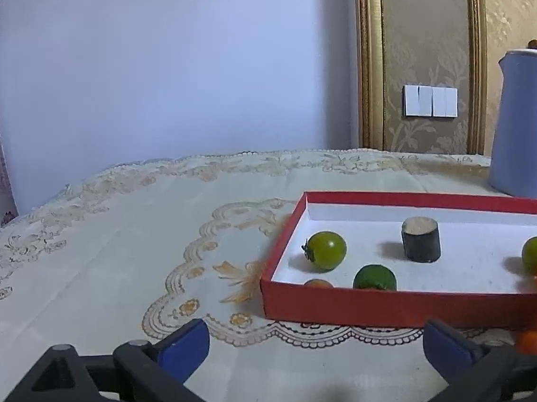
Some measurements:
| the dark cylinder - width | 0.033 m. |
| the red tray z distance from camera | 0.306 m. |
| closer one (the red cherry tomato at <530, 343>, the dark cylinder) | The red cherry tomato. |
| Euclidean distance the red cherry tomato at <530, 343> to the red tray at <486, 261> | 0.134 m. |
